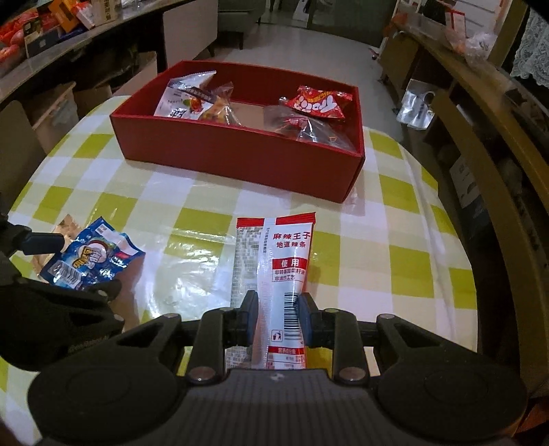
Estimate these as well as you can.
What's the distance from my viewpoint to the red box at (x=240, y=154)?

24.8 centimeters.

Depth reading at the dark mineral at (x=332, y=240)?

There isn't a dark mineral in this view.

